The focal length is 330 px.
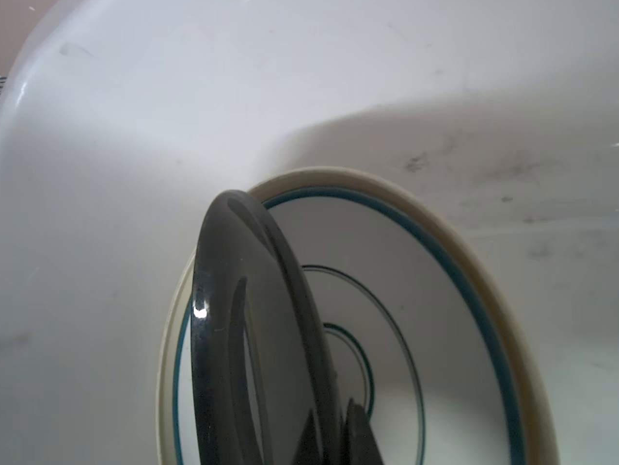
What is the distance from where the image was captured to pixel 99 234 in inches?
7.22

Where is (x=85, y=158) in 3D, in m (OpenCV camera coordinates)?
(-0.113, -0.035, 0.176)

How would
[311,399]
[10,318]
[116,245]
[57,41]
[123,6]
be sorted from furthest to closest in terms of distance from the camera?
1. [116,245]
2. [10,318]
3. [57,41]
4. [123,6]
5. [311,399]

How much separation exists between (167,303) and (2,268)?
7.6cm

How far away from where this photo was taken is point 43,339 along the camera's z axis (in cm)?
16.6

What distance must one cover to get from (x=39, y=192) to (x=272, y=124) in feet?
0.379

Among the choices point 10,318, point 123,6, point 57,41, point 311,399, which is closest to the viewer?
point 311,399

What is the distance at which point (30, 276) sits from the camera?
0.164 metres

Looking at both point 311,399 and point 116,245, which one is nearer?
point 311,399

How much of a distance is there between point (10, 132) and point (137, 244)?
0.072 meters

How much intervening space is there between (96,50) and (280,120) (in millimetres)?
73

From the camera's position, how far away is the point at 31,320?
163 millimetres

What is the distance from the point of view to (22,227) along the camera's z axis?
0.537ft

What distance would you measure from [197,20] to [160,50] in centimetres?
2.4

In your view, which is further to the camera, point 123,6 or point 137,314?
point 137,314

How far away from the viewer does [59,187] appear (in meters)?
0.173

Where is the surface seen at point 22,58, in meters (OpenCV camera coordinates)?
(-0.124, -0.071, 0.154)

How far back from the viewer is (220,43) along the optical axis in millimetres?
120

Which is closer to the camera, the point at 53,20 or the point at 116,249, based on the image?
the point at 53,20

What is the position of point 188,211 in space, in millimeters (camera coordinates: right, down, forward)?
(-75, -12, 215)

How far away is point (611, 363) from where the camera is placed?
117 millimetres

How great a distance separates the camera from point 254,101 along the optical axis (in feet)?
0.476

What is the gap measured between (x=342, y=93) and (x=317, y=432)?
0.110 m
